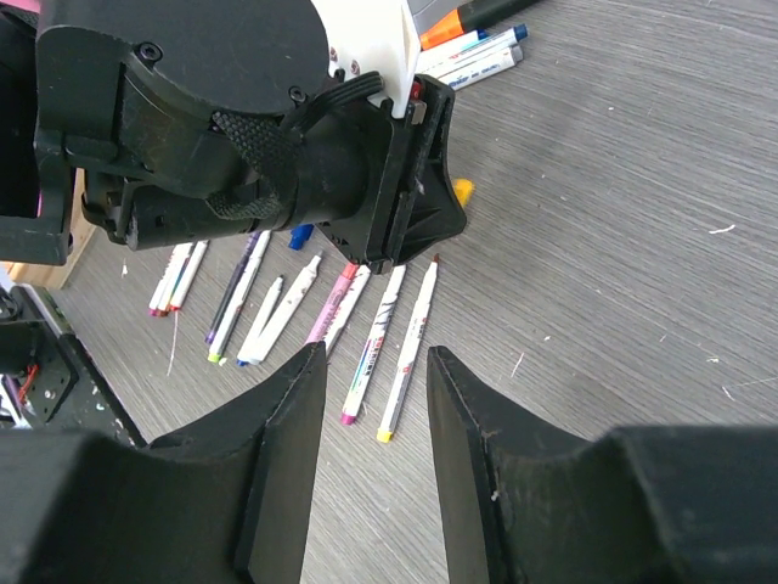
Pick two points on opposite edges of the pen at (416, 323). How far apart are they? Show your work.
True span ≈ 13.5 cm
Opposite edges: (383, 442), (436, 255)
Span in the image = √((436 − 383)² + (442 − 255)²) = 194 px
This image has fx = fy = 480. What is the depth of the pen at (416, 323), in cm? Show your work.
Depth = focal length × true span / span in the image = 480 × 13.5 / 194 = 33.4 cm
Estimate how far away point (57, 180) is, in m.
0.15
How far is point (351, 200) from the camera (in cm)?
23.1
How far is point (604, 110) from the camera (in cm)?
30.5
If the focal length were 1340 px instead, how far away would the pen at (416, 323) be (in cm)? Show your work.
Depth = focal length × true span / span in the image = 1340 × 13.5 / 194 = 93.2 cm
